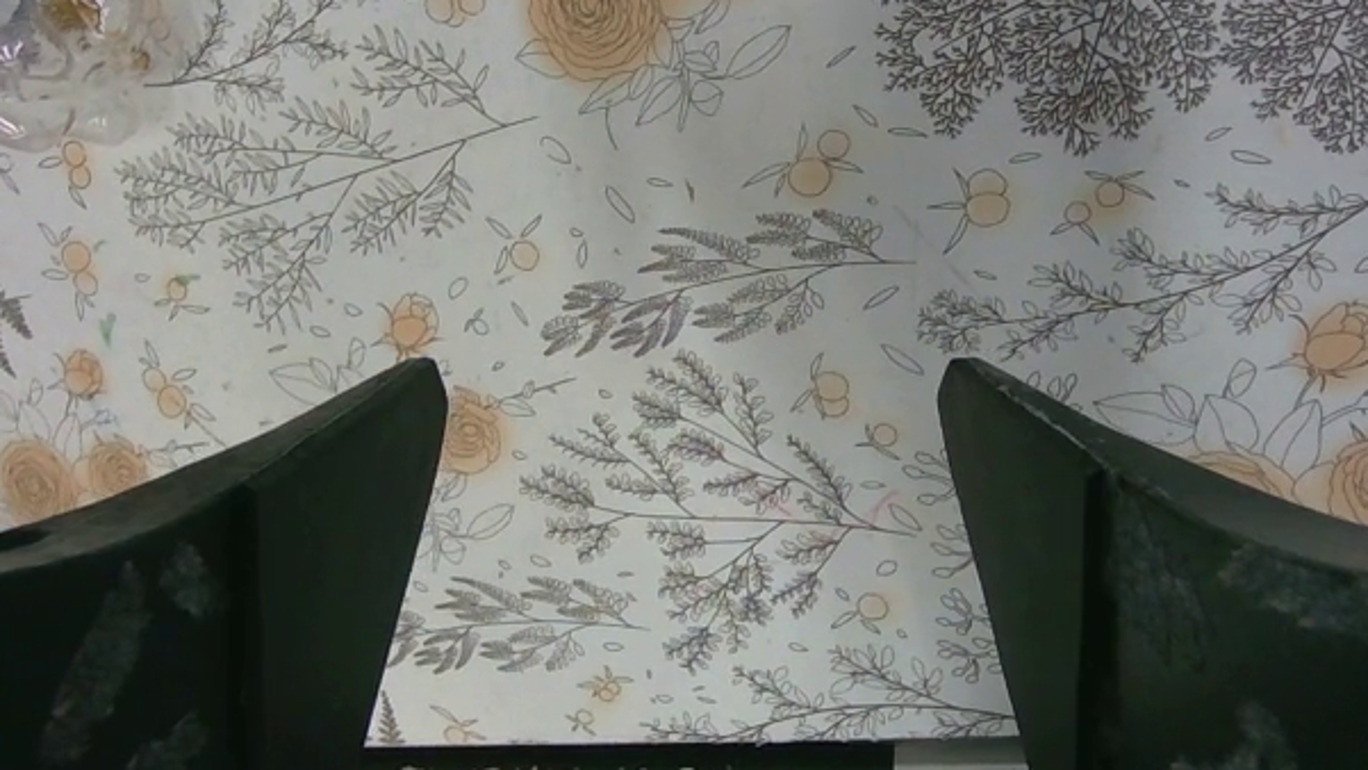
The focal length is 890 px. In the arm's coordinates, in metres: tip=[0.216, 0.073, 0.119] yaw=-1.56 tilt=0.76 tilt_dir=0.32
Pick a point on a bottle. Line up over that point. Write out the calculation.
Bottle: pixel (58, 44)
Going straight down, the gripper lands at: (794, 281)
Gap right in the image ≈ -0.191 m
Gap up in the image ≈ 0.066 m
Image right, in the arm's axes = (cos(yaw), sin(yaw)) = (cos(-1.56), sin(-1.56)) = (0.011, -1.000)
Image up, in the arm's axes = (-sin(yaw), cos(yaw)) = (1.000, 0.011)
Move = gap right × image right + gap up × image up = -0.191 × (0.011, -1.000) + 0.066 × (1.000, 0.011) = (0.064, 0.192) m
New position = tip + move = (0.216, 0.073) + (0.064, 0.192) = (0.280, 0.265) m
Distance to move = √(0.064² + 0.192²) = 0.202 m
Already lined up (within 0.02 m)? 0.202 ≥ 0.02, so no
